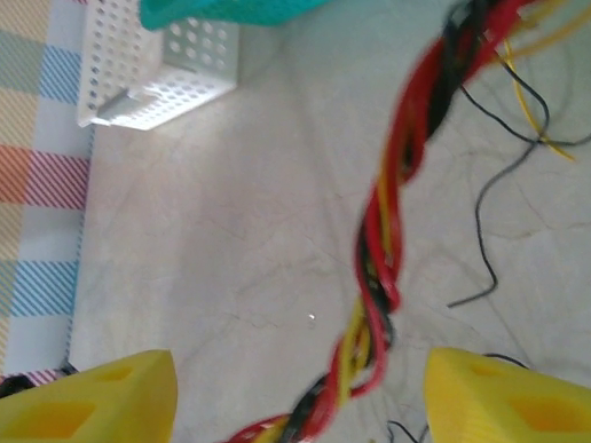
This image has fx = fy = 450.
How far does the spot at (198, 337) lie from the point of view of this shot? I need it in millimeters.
Depth: 432 mm.

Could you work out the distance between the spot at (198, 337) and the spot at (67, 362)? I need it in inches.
roughly 17.1 in

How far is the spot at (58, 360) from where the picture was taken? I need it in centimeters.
I'd estimate 73.6 cm.

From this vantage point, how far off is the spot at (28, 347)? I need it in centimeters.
About 70.3 cm from the camera.

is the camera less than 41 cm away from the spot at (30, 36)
No

